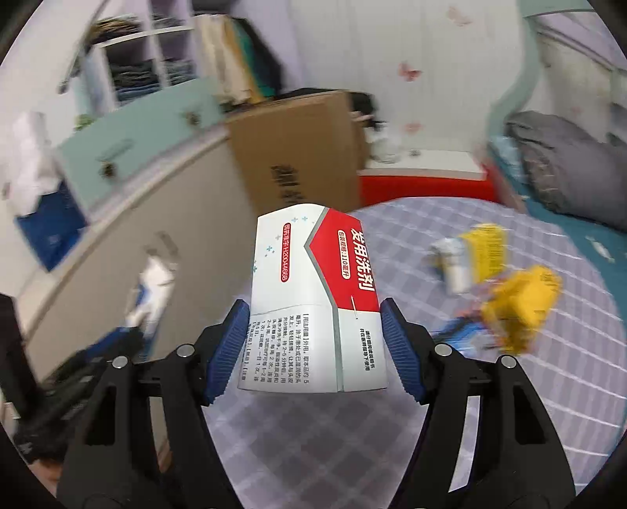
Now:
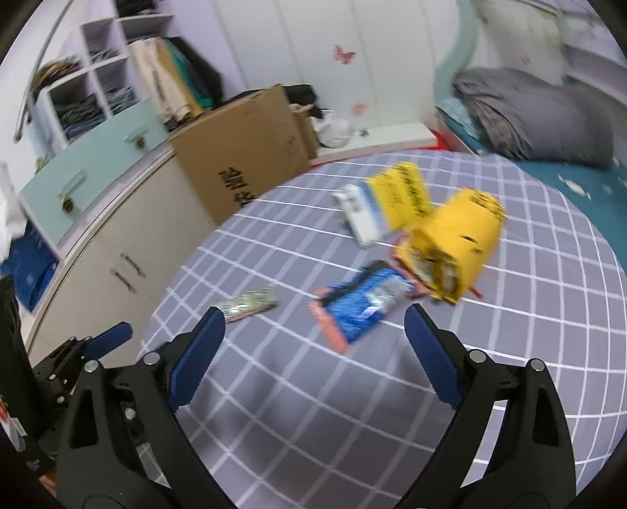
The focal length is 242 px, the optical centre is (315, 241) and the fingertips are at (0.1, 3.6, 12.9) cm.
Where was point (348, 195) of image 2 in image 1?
[448, 250]
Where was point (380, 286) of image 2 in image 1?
[469, 338]
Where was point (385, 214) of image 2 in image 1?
[471, 270]
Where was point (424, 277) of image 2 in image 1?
[497, 334]
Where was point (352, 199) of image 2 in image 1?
[451, 254]
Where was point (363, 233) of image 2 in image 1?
[453, 286]
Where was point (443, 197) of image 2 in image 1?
[510, 258]
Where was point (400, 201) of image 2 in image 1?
[483, 260]
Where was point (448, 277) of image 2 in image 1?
[517, 338]
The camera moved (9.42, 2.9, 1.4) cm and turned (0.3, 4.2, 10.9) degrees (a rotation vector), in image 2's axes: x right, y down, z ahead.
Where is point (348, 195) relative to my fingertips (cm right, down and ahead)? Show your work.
Match in image 1: (448, 250)
Lens distortion: too large to triangulate
Depth: about 22.2 cm
Right of the camera = (x - centre x) * depth / focal length = (348 - 315) * 22.2 / 242 = 3.0 cm
Down from the camera = (y - centre y) * depth / focal length = (195 - 241) * 22.2 / 242 = -4.2 cm
From the fingertips = (right, down, depth) - fingertips = (3.0, -4.2, 22.2) - (0.1, 3.6, 12.9) = (2.9, -7.8, 9.3) cm
Between the fingers? no
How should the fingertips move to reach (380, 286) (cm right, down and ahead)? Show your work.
Match in image 1: (469, 338)
Lens distortion: too large to triangulate
Depth: about 17.3 cm
Right of the camera: about 4.8 cm
Down from the camera: about 3.3 cm
From the fingertips = (right, down, depth) - fingertips = (4.8, 3.3, 17.3) - (0.1, 3.6, 12.9) = (4.7, -0.3, 4.4) cm
Between the fingers? no
